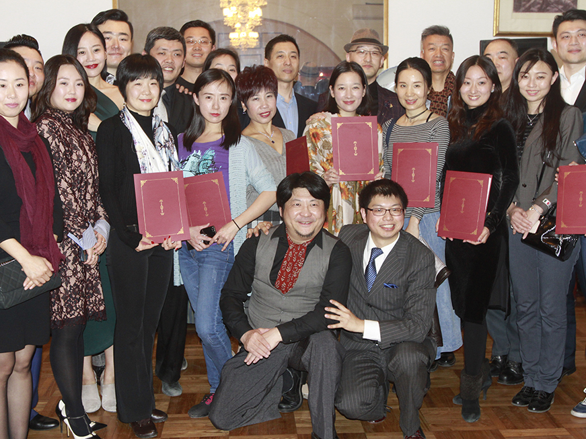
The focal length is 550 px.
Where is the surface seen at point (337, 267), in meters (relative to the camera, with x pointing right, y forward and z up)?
(0.21, 2.68, -0.23)

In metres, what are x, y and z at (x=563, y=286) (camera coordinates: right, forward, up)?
(1.38, 2.84, -0.34)

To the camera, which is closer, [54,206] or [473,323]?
[54,206]

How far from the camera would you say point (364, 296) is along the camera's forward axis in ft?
9.02

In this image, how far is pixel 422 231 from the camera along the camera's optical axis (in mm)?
3088

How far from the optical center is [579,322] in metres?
4.37

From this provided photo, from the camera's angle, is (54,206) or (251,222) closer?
(54,206)

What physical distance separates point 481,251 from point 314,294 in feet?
2.90

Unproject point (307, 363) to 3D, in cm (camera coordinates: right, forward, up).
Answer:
(7, 265, -69)

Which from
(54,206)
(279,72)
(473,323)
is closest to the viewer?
(54,206)

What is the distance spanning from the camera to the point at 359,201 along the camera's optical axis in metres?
2.81

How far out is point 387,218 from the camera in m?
2.66

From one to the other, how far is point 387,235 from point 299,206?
17.7 inches

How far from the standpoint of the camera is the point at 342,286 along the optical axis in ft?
8.77

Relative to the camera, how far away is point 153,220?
8.37ft

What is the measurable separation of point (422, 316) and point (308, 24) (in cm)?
375

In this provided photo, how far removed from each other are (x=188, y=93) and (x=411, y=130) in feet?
4.91

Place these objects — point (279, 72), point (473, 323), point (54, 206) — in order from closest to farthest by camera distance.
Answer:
point (54, 206) → point (473, 323) → point (279, 72)

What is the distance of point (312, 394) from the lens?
8.44ft

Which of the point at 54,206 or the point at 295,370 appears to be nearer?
the point at 54,206

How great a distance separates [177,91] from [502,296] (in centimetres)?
235

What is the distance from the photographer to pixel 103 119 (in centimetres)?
299

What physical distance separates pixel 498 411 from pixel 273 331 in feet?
4.27
